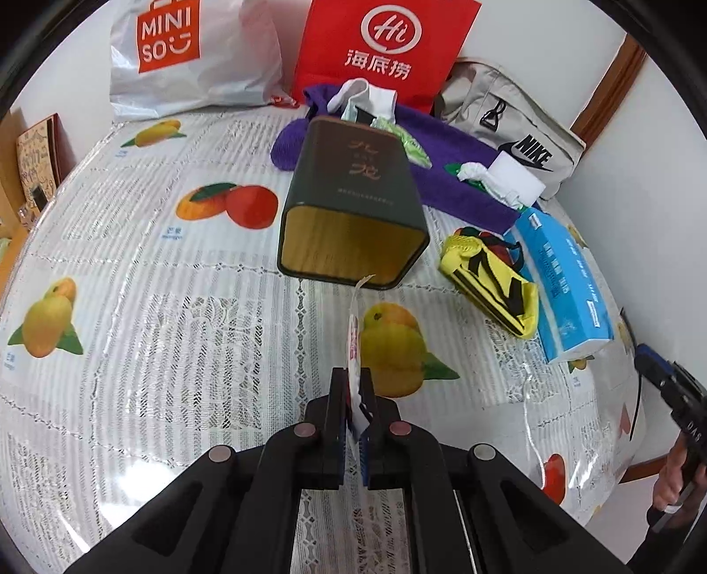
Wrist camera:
- How far does the camera sit from the fruit-print tablecloth seen at x=153, y=265?
(A) 6 inches
(B) 12 inches
(C) 27 inches
- (A) 6 inches
- Can you tell me whether point x=431, y=97 or the dark green tin seen at x=353, y=208 is closer to the camera?
(A) the dark green tin seen at x=353, y=208
(B) point x=431, y=97
- (A) the dark green tin seen at x=353, y=208
- Is point x=365, y=307 nearer to the point the photo was taken from than point x=531, y=152?
(A) No
(B) Yes
- (B) Yes
